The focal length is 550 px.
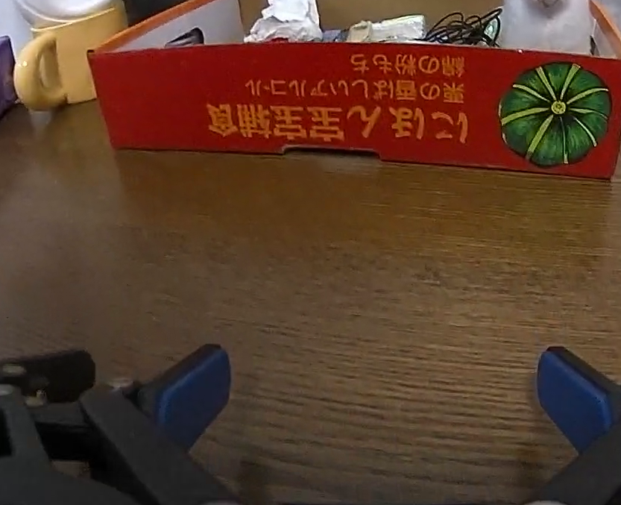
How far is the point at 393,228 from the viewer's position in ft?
0.841

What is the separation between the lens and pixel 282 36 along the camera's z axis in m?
0.423

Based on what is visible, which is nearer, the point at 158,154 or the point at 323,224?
the point at 323,224

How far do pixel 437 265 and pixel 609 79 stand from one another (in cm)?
12.9

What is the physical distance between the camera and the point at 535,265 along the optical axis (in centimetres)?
22.3

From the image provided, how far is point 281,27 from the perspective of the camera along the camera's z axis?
42.1 centimetres

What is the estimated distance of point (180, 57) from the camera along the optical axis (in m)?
0.302

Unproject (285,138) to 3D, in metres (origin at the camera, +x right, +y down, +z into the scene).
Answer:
(-0.015, -0.065, 0.316)

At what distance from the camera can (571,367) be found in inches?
4.49

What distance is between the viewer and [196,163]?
332mm

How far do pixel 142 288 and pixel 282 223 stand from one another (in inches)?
2.93

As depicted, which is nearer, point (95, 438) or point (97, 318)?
point (95, 438)

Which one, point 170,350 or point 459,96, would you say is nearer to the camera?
point 170,350

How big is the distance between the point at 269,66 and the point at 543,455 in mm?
233

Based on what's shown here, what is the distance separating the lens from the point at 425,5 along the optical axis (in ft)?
1.466

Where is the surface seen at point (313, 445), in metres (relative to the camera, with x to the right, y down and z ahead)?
(0.000, 0.061, 0.168)

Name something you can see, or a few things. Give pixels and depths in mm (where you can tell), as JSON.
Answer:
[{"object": "crumpled white paper ball", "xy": [288, 13], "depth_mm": 435}, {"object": "red cardboard box", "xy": [363, 114], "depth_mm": 291}, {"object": "dark tangled cable", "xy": [460, 30]}]

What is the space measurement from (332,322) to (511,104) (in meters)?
0.145
